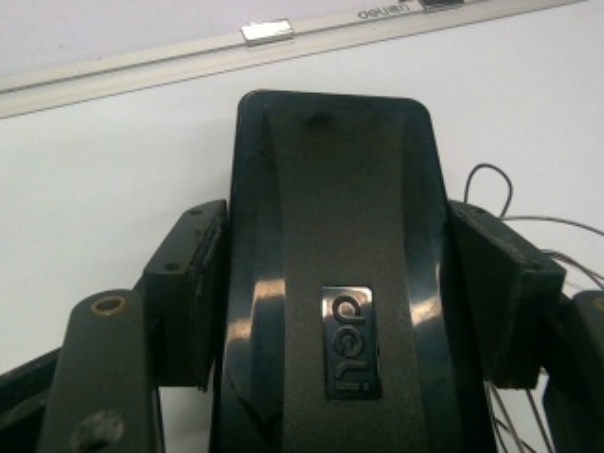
How far does the black board eraser at <333, 284> lie from the point of view of this shot?
A) 48 millimeters
B) 124 millimeters
C) 30 millimeters
D) 77 millimeters
D)
please estimate depth for the scribbles at <569, 255>
A) 124 millimeters
B) 250 millimeters
A)
Camera-wise, the surface at <523, 187> or the surface at <501, 257>, which is closer?
A) the surface at <501, 257>
B) the surface at <523, 187>
A)
Need the closer of the surface at <389, 306> and the surface at <159, 34> to the camera.
A) the surface at <389, 306>
B) the surface at <159, 34>
A)
Tell me if the surface at <250, 248> is beyond 60 millimeters from the camera.
A) No
B) Yes
B)
For the surface at <172, 361> and the surface at <446, 23>, whose distance to the camera is larger?
A) the surface at <446, 23>
B) the surface at <172, 361>
A)
